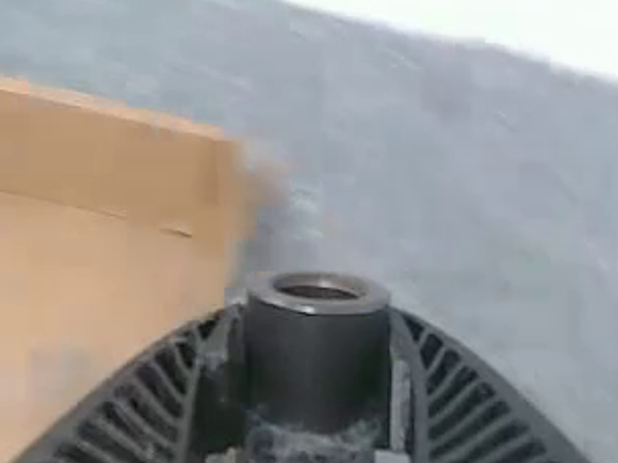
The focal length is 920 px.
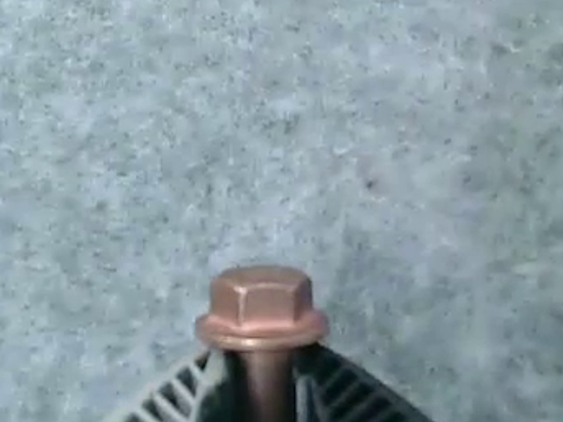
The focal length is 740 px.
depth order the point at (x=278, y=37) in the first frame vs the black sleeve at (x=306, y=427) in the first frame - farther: point at (x=278, y=37) in the first frame
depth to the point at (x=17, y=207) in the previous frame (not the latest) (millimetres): 291
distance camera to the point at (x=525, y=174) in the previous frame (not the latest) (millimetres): 355
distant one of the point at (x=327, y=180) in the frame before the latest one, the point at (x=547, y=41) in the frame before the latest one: point at (x=547, y=41) in the frame before the latest one
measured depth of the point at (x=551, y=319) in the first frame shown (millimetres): 307
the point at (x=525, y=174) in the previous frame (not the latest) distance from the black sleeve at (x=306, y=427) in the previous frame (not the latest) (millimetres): 258
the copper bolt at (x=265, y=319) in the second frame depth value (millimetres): 118
